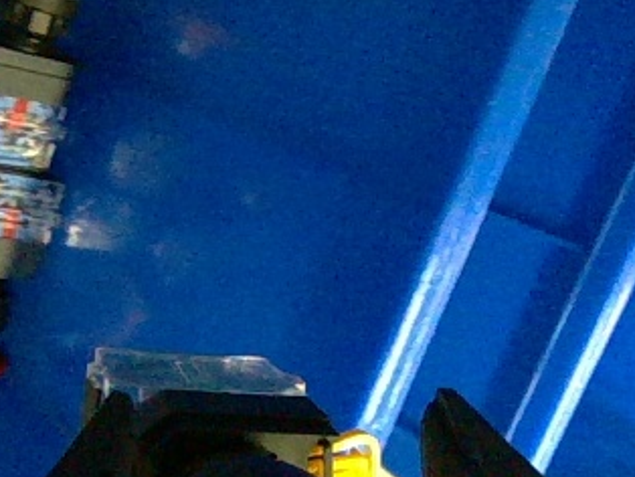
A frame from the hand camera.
Query: In this image, which is closer: point (451, 263) or point (233, 461)?
Result: point (233, 461)
Query: Checking: how far is point (383, 417) from my camera right now?
Result: roughly 21.9 centimetres
Query: Guess how far point (601, 251) is from the lens.
Result: roughly 30.9 centimetres
Query: For this image, is the camera closer to point (29, 314) or not, when compared with point (631, 407)?
Result: yes
Query: How far off is point (631, 407) from point (540, 348)?
Result: roughly 31.3 centimetres
Query: Give me the depth of point (540, 348).
Result: roughly 32.2 centimetres
Query: what's the real distance point (29, 314) to point (233, 461)
Result: roughly 20.9 centimetres
